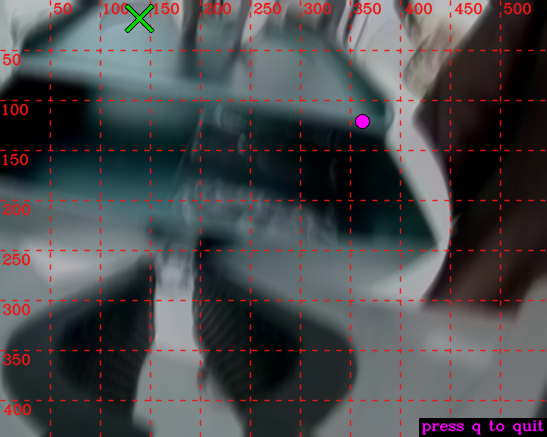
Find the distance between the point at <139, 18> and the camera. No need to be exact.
approximately 16 centimetres
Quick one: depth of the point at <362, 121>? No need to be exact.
approximately 17 centimetres
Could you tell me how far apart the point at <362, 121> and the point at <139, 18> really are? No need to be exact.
approximately 20 centimetres
